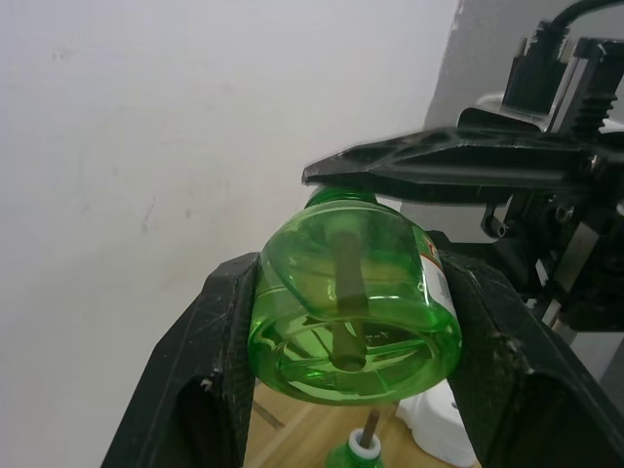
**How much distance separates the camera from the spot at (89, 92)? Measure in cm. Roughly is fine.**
Approximately 22cm.

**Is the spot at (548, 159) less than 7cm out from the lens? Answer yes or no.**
No.

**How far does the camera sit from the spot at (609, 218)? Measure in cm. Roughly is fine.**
Approximately 10cm.

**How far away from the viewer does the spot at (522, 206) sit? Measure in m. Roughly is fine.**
Approximately 0.14m.

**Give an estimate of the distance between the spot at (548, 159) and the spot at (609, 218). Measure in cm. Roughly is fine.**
Approximately 3cm.

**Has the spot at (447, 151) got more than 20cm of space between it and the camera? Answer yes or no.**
No.

